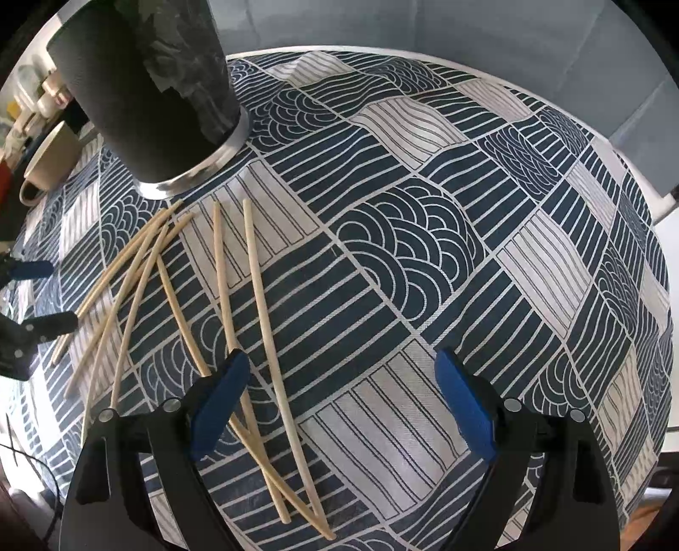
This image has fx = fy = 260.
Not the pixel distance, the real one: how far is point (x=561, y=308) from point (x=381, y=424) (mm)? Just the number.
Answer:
137
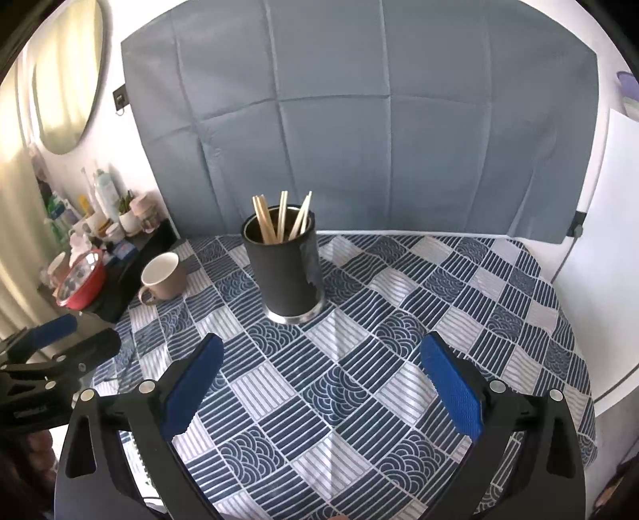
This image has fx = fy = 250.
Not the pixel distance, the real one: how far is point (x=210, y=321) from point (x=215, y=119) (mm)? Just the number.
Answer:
408
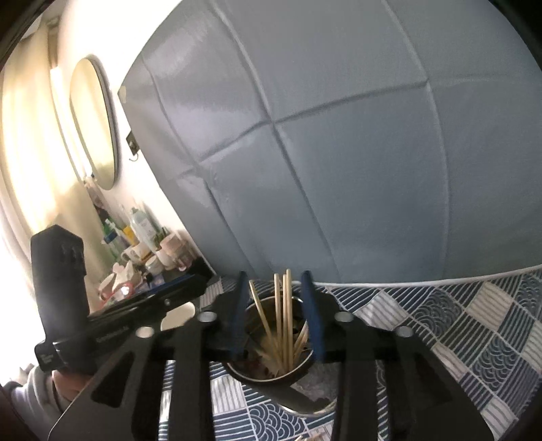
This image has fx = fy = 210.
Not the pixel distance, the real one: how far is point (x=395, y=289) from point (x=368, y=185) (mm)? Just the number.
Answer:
203
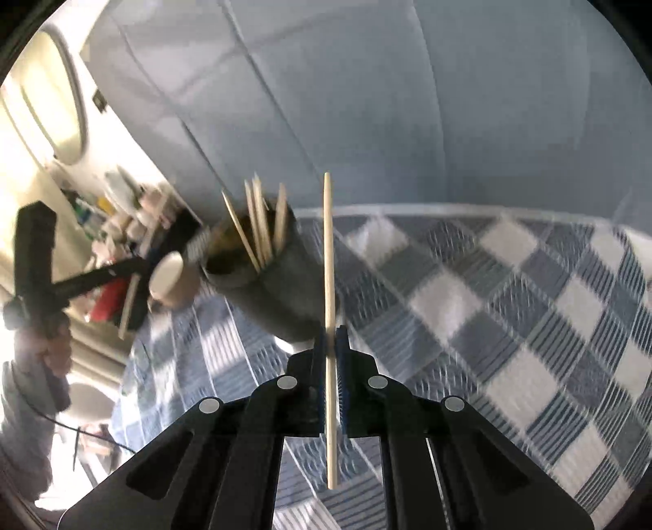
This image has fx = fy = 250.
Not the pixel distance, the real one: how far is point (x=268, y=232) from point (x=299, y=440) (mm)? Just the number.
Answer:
244
